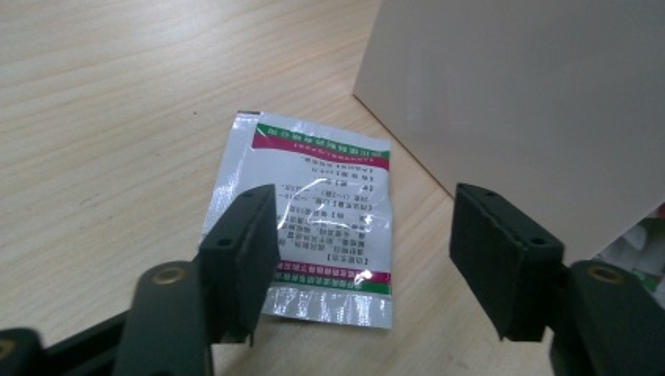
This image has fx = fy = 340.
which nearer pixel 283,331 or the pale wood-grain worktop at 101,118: pixel 283,331
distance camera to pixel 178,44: 163 mm
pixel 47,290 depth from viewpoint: 104 mm
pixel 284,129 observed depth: 146 mm
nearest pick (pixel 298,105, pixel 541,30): pixel 541,30
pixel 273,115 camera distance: 150 mm
